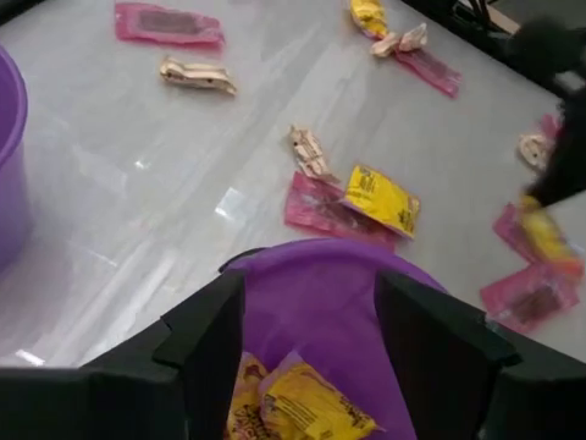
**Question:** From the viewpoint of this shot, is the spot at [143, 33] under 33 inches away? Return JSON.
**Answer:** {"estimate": true}

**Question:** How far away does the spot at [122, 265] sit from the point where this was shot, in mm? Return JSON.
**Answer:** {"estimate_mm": 284}

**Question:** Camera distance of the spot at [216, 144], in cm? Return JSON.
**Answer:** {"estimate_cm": 36.7}

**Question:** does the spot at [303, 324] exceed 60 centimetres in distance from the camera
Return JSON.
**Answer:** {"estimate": false}

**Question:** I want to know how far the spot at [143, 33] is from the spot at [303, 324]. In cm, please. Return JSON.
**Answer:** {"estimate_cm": 33.8}

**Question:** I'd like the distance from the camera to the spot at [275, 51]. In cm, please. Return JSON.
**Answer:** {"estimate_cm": 46.3}

